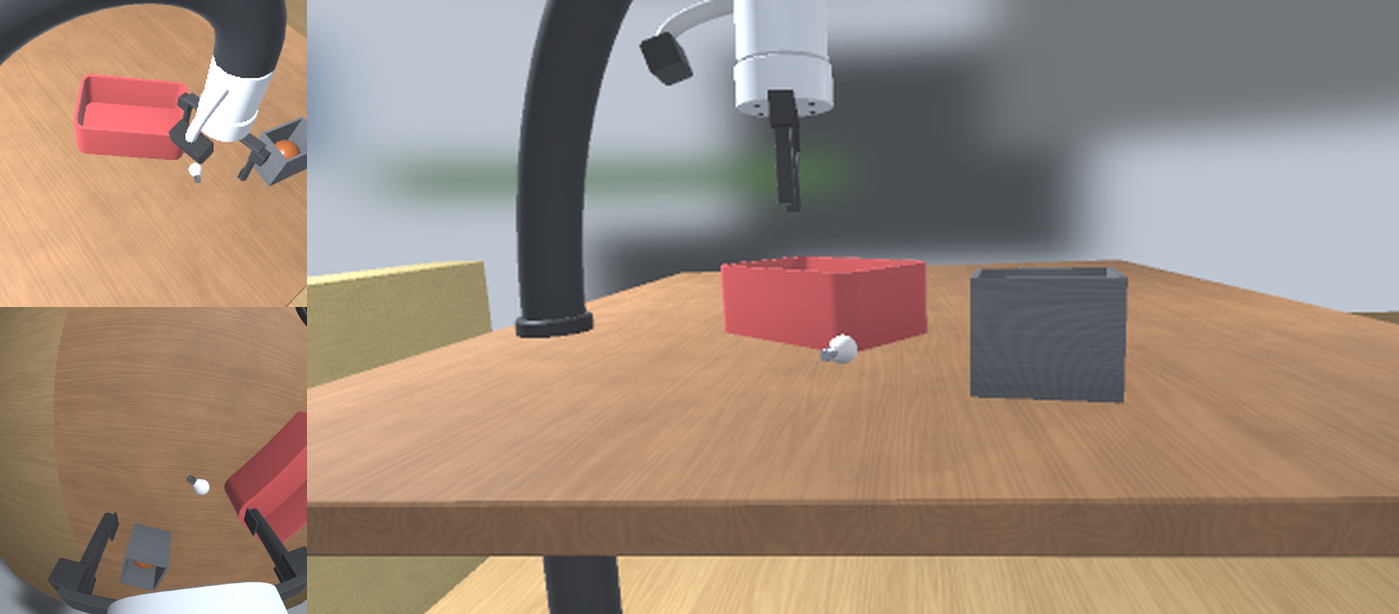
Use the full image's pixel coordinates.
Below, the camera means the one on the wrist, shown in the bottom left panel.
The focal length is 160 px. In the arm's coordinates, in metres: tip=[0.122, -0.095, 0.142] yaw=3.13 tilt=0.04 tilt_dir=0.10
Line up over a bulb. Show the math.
Bulb: pixel (199, 485)
Spot straight below the gripper: (179, 461)
Offset right in the image ~ 0.029 m
Offset up in the image ~ -0.031 m
Image right, in the arm's axes = (cos(yaw), sin(yaw)) = (cos(3.13), sin(3.13)) = (-1.000, 0.012)
Image up, in the arm's axes = (-sin(yaw), cos(yaw)) = (-0.012, -1.000)
Move = offset right * image right + offset up * image up = 0.029 * (-1.000, 0.012) + (-0.031) * (-0.012, -1.000) = (-0.029, 0.031) m
Goal = tip + move = (0.122, -0.095) + (-0.029, 0.031) = (0.093, -0.064) m
Length of the move = sqrt((-0.029)**2 + 0.031**2) = 0.042 m
Lined up before the move (within 0.02 m)? 0.042 >= 0.02, so no
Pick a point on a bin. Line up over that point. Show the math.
Bin: pixel (147, 552)
Spot straight below the gripper: (179, 461)
Offset right in the image ~ -0.053 m
Offset up in the image ~ -0.139 m
Image right, in the arm's axes = (cos(yaw), sin(yaw)) = (cos(3.13), sin(3.13)) = (-1.000, 0.012)
Image up, in the arm's axes = (-sin(yaw), cos(yaw)) = (-0.012, -1.000)
Move = offset right * image right + offset up * image up = -0.053 * (-1.000, 0.012) + (-0.139) * (-0.012, -1.000) = (0.055, 0.138) m
Goal = tip + move = (0.122, -0.095) + (0.055, 0.138) = (0.177, 0.043) m
Length of the move = sqrt(0.055**2 + 0.138**2) = 0.149 m
Lined up before the move (within 0.02 m)? 0.149 >= 0.02, so no
